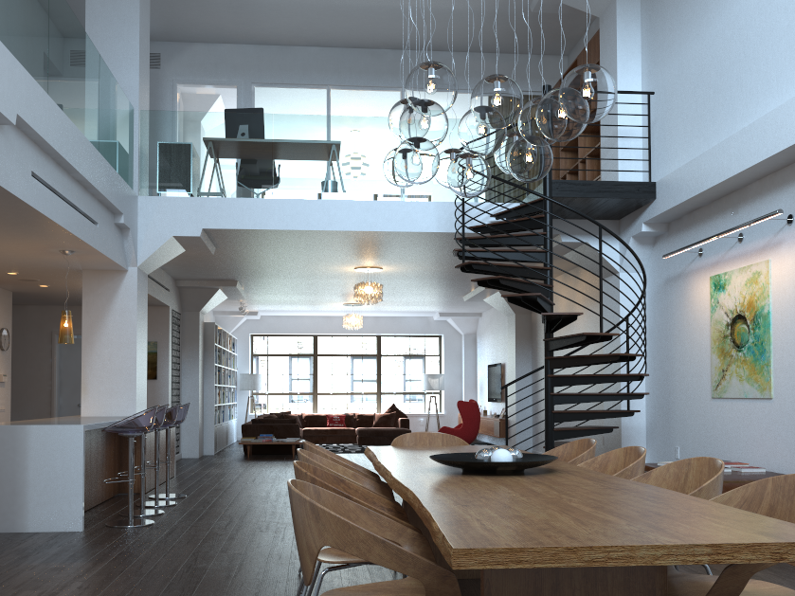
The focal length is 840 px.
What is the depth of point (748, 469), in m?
7.057
